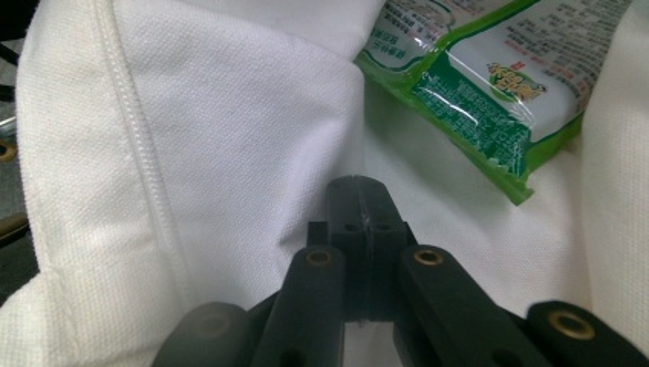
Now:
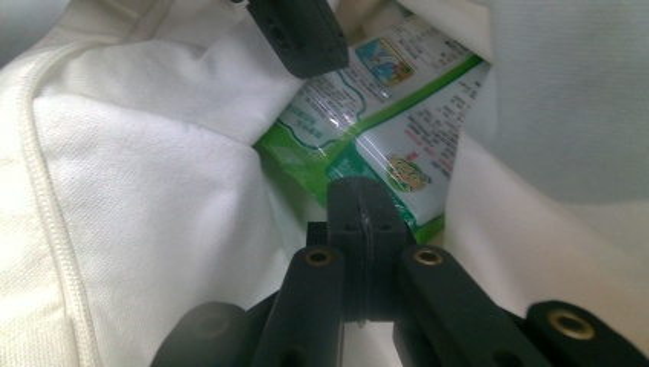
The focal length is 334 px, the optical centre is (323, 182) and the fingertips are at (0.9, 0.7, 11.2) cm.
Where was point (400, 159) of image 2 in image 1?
[504, 68]
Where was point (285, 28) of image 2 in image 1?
out of view
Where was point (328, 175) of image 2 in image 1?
[416, 95]
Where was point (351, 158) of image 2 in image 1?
[442, 73]
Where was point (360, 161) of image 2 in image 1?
[455, 74]
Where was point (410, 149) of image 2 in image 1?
[515, 59]
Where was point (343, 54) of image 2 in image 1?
out of view
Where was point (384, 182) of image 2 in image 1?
[487, 95]
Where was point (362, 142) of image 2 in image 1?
[453, 55]
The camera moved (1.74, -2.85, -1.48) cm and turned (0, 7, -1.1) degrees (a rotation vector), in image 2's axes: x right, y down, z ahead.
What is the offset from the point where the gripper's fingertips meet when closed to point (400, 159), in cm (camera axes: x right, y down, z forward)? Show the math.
Same point in image 1: (504, 68)
Lens distortion: small
Corrected for the turn = (504, 68) rotated by (0, -7, 1.1) degrees = (456, 77)
Parallax in y = 77 - 159 = -82 px
Pixels from centre = 77 - 182 = -105 px
Depth = (focal length * move down - pixels from centre * move ahead) / parallax = (334 * (-2.85) - (-105) * (-1.48)) / (-82) = (-951.9 - 155.4) / (-82) = -1107.3 / (-82) = 13.5 cm
Right of the camera = (x - centre x) * depth / focal length = (400 - 323) * 13.5 / 334 = 3.1 cm
Down from the camera = (y - centre y) * depth / focal length = (159 - 182) * 13.5 / 334 = -0.9 cm
Offset = (right, down, depth) - fingertips = (3.1, -0.9, 13.5) - (0.9, 0.7, 11.2) = (2.2, -1.6, 2.3) cm
If I closed now, would that point be between the fingertips? no
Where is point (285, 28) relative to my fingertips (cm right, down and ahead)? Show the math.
Same point in image 1: out of view, so can't triangulate
Estimated depth: about 12.1 cm
Right of the camera = (x - centre x) * depth / focal length = (285 - 323) * 12.1 / 334 = -1.4 cm
Down from the camera = (y - centre y) * depth / focal length = (28 - 182) * 12.1 / 334 = -5.6 cm
Offset = (right, down, depth) - fingertips = (-1.4, -5.6, 12.1) - (0.9, 0.7, 11.2) = (-2.3, -6.3, 0.9) cm
If I closed now, would that point be between the fingertips? no
